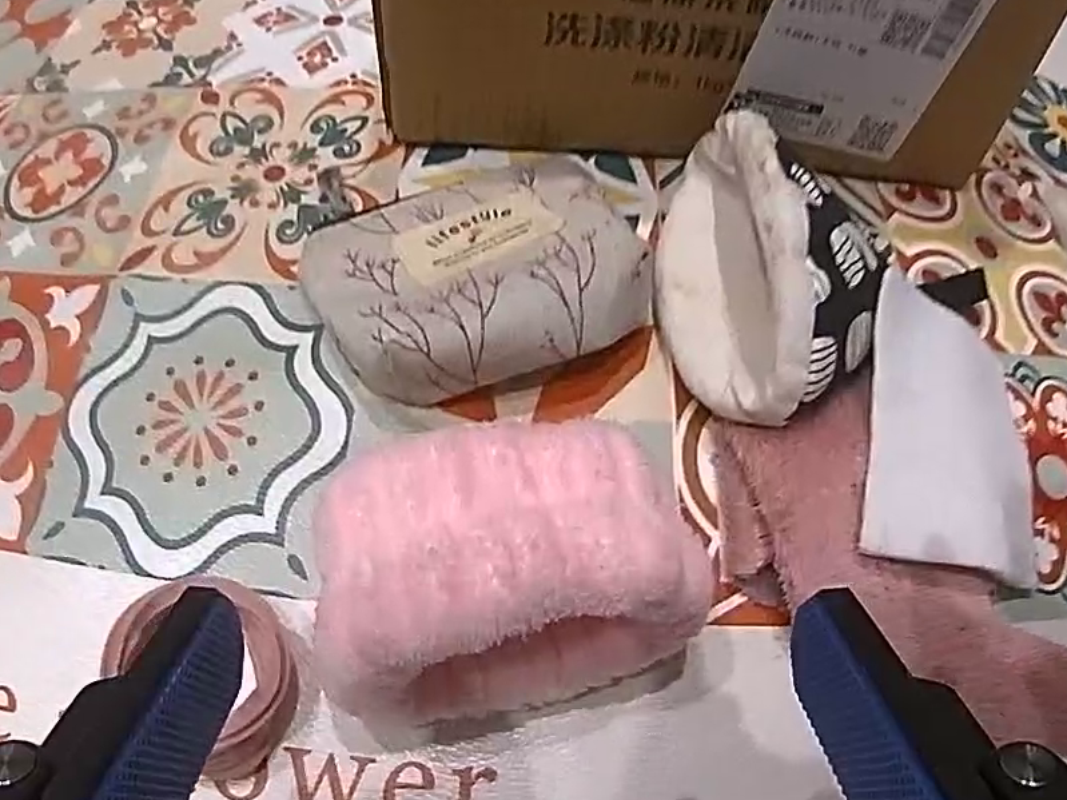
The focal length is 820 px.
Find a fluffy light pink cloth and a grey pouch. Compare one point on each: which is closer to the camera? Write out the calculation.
Fluffy light pink cloth: at (493, 566), depth: about 15.2 cm
Grey pouch: at (493, 277), depth: about 22.5 cm
Depths: 15.2 < 22.5
Closer to the camera: fluffy light pink cloth
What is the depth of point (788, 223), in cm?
19.8
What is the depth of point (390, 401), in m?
0.234
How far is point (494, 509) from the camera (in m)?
0.159
